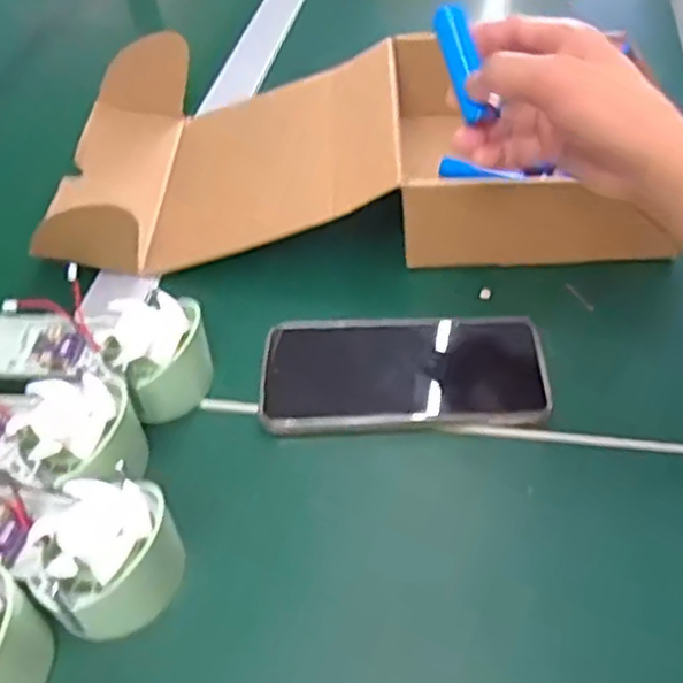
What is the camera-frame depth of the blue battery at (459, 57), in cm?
41.8
